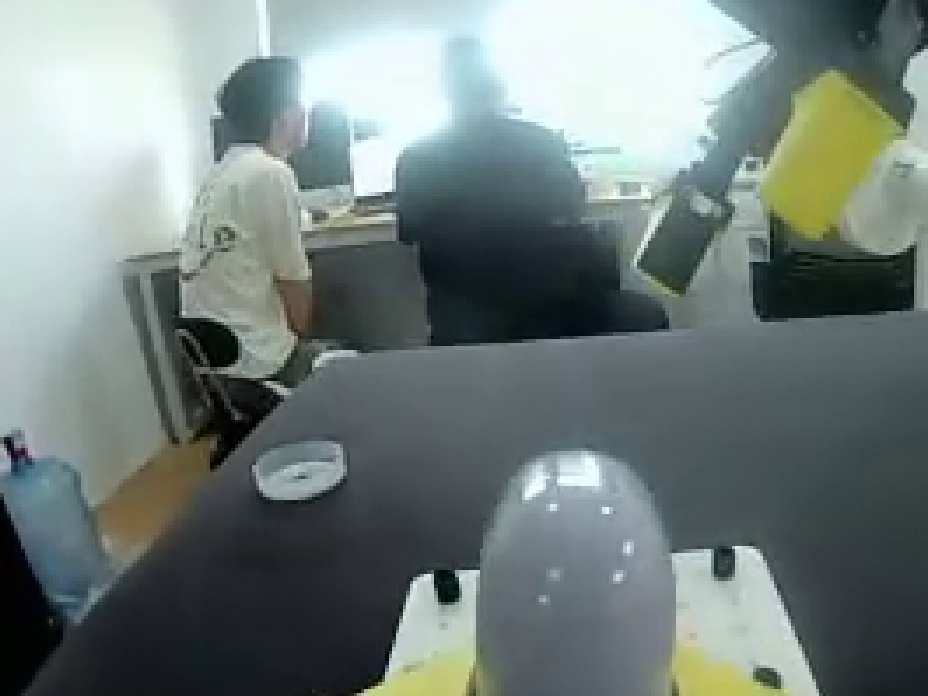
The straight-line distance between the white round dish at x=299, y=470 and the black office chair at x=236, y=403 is 1319 mm.
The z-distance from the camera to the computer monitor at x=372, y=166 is 2448 mm.
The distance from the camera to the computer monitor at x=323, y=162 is 2378 mm.
